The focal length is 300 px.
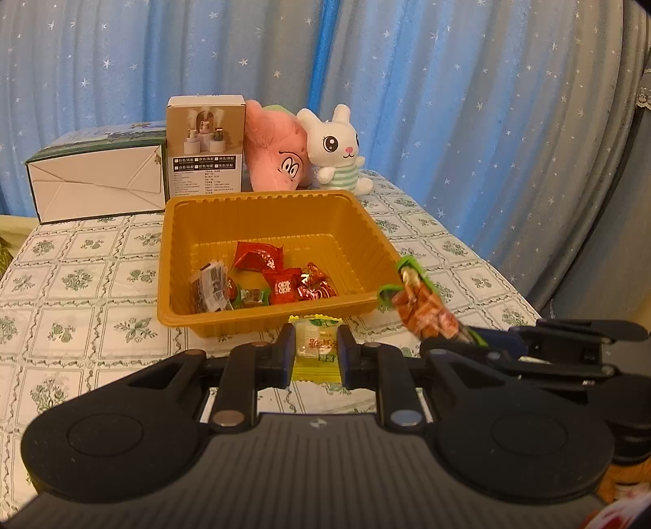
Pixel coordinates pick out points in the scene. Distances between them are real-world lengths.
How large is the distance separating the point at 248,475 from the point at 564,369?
0.440 ft

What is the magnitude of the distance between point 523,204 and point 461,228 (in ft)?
1.049

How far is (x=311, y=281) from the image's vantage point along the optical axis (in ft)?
1.190

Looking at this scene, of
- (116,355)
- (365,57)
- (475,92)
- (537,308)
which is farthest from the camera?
(537,308)

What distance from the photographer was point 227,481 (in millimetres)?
41

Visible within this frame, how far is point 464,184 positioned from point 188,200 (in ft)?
2.638

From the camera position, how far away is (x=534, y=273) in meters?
1.042

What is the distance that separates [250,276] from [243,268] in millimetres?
14

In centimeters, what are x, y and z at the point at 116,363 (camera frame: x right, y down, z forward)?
(-20.5, 10.8, 24.6)

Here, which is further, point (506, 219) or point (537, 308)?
point (537, 308)

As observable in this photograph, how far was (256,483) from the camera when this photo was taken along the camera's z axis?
4.1 cm

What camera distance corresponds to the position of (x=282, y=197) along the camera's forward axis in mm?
424

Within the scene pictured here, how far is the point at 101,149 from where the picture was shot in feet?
1.231

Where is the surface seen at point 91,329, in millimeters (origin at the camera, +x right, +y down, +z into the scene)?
(-257, 81, 267)

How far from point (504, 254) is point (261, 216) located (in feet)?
3.569

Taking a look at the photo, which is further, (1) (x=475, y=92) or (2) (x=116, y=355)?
(1) (x=475, y=92)

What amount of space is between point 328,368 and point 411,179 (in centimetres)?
85.2

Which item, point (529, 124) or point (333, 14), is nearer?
point (333, 14)

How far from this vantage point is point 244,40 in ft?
1.917

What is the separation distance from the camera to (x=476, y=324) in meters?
0.374

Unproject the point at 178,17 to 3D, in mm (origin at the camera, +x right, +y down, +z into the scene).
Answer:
(-355, -611, 528)

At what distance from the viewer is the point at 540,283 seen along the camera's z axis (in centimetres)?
110.1

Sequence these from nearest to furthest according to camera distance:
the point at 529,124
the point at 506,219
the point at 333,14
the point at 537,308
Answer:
the point at 333,14 → the point at 529,124 → the point at 506,219 → the point at 537,308
